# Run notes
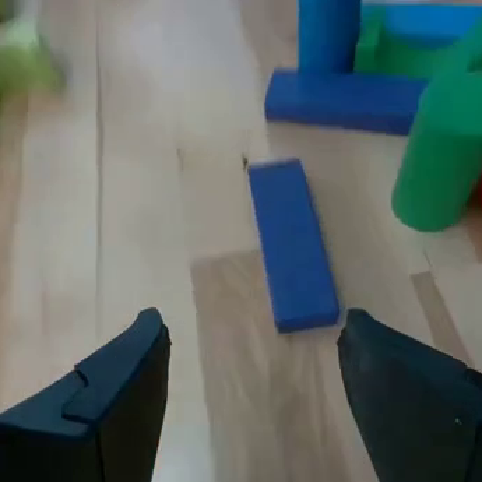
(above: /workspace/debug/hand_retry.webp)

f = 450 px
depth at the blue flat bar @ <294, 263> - 0.180 m
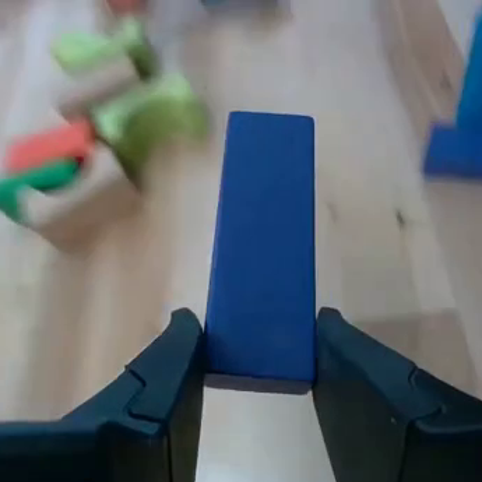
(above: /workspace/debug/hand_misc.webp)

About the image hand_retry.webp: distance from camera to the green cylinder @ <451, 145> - 0.147 m
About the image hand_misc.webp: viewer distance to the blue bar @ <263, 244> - 0.109 m
